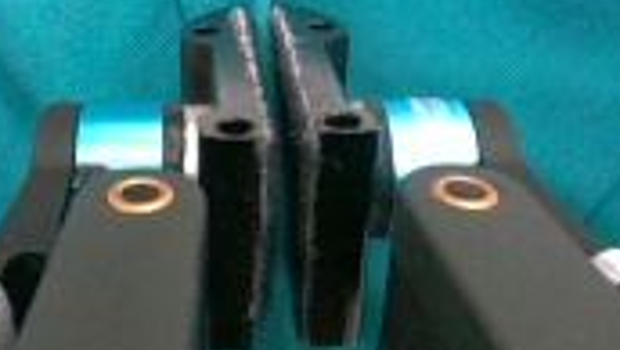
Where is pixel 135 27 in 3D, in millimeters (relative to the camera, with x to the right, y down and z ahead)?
(-34, -28, 147)

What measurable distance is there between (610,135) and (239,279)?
0.200 feet

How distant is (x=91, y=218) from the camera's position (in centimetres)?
7.1

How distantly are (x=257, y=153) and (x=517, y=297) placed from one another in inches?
1.34

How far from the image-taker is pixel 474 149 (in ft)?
0.31

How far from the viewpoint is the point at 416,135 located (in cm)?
9.4

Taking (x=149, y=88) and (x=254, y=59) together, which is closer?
(x=254, y=59)

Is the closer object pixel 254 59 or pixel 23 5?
pixel 254 59

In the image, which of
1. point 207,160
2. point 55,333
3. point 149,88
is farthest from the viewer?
point 149,88

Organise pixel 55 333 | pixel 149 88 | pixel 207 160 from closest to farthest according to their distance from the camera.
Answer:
1. pixel 55 333
2. pixel 207 160
3. pixel 149 88

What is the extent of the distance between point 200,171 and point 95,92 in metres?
0.07

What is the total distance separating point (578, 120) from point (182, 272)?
0.08 m

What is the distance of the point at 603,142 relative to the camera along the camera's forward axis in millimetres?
121

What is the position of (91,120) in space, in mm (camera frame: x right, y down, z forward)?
(-27, -7, 94)

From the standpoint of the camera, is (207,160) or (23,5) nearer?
(207,160)

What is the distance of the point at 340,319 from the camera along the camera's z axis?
0.322 ft

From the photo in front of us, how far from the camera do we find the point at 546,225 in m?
0.07

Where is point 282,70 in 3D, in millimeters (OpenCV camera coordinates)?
(-4, -14, 105)

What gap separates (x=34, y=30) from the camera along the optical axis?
149mm

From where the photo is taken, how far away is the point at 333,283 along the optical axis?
0.315ft

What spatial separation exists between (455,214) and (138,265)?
0.096 ft

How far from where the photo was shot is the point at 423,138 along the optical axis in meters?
0.09
